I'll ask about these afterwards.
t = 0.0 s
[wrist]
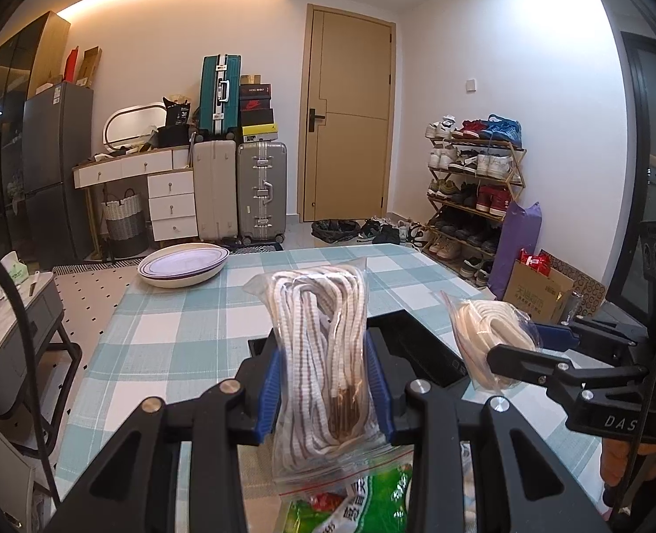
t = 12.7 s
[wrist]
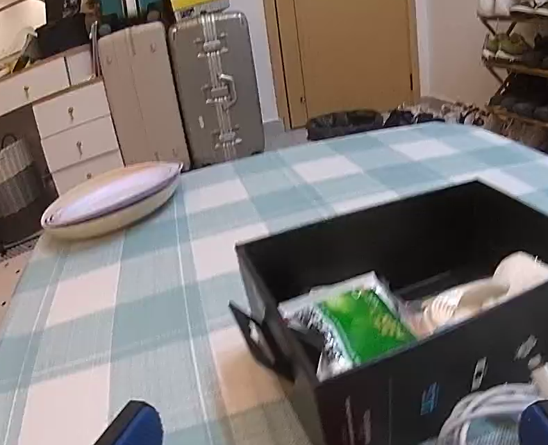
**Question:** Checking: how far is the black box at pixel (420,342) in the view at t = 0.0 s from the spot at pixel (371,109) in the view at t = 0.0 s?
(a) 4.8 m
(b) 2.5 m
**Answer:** b

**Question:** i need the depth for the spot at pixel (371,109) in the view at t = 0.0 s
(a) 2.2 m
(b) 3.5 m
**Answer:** a

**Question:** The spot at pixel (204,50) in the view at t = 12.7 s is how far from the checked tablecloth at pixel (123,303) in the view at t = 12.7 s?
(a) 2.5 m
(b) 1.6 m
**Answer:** b

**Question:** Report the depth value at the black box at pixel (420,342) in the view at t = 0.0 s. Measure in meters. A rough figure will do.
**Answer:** 0.3 m

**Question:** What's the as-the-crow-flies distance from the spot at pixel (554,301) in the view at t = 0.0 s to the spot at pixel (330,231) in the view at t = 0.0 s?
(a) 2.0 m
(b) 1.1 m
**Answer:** b

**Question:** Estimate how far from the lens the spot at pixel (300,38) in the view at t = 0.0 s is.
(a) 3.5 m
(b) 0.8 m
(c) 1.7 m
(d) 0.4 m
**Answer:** c

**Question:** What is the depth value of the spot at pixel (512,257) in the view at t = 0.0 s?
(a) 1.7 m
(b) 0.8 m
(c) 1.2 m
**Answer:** c

